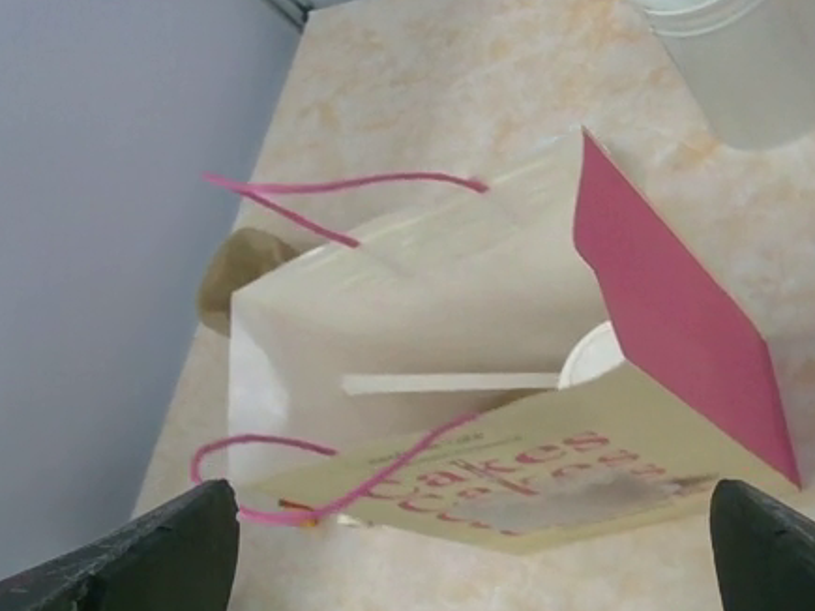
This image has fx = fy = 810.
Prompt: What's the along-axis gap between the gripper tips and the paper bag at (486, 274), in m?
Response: 0.243

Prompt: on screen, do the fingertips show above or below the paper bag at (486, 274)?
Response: below

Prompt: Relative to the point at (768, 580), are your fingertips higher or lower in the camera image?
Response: higher

